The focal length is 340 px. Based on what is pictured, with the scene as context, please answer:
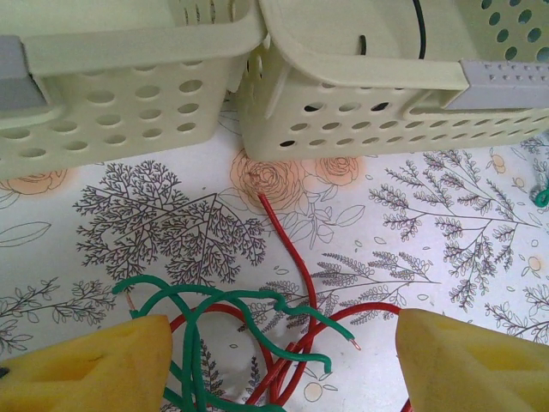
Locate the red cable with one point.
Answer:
[288,245]

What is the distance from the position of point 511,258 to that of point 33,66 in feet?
0.791

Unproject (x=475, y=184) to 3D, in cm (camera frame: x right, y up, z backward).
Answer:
(12.6, 1.4, -21.0)

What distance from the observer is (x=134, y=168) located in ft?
0.513

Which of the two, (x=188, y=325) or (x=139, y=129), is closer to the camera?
(x=188, y=325)

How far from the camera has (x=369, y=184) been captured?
0.189 meters

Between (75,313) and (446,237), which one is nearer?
(75,313)

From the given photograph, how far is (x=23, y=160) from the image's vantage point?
127 mm

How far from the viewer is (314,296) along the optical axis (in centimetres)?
15.5

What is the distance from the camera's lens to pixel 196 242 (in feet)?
0.504

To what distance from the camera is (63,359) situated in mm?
71

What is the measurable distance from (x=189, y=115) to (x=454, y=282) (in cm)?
16.3

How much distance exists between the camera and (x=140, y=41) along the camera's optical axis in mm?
84

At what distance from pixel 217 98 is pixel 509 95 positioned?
4.20 inches

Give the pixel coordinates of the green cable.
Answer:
(190, 344)

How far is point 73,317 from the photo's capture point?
13.1 centimetres

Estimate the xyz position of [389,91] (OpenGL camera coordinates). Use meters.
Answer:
(0.041, 0.042, -0.120)

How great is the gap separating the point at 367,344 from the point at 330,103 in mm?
113

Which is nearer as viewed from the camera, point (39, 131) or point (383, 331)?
point (39, 131)
